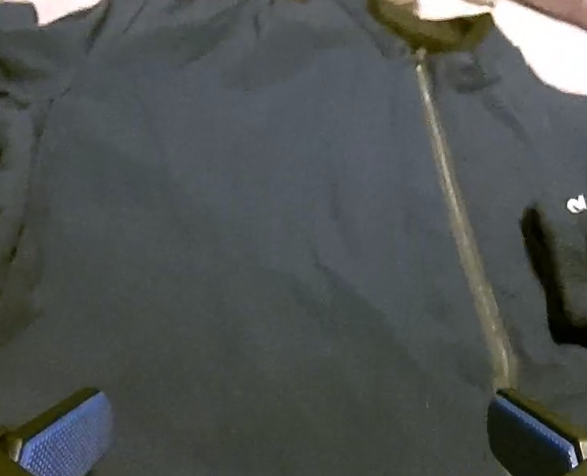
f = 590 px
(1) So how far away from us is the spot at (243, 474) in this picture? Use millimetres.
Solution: Roughly 176 mm.
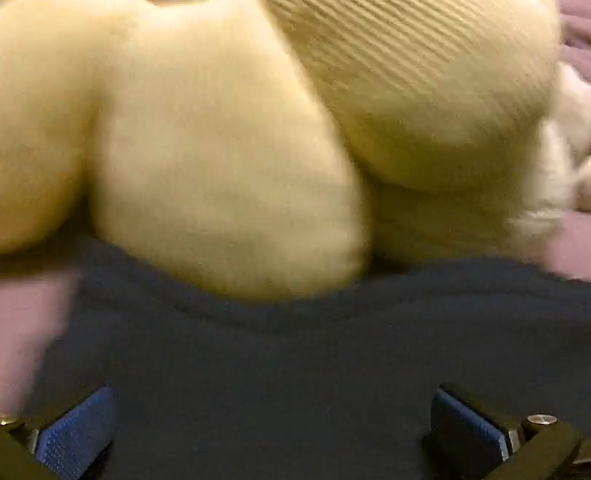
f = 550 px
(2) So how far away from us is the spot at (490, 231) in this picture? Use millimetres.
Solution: Roughly 294 mm.
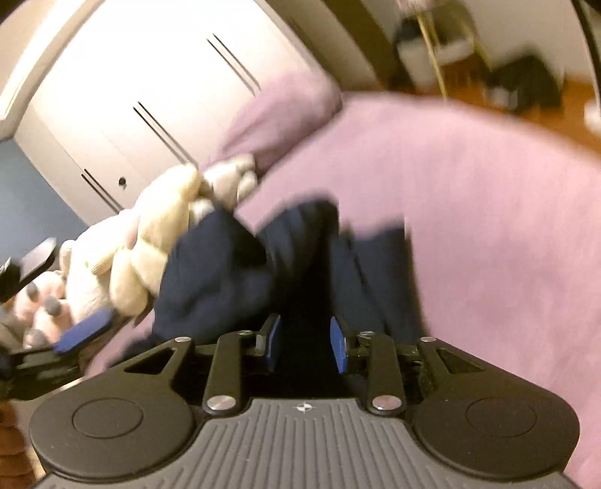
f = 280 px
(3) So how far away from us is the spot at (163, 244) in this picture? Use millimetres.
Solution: Roughly 661 mm.
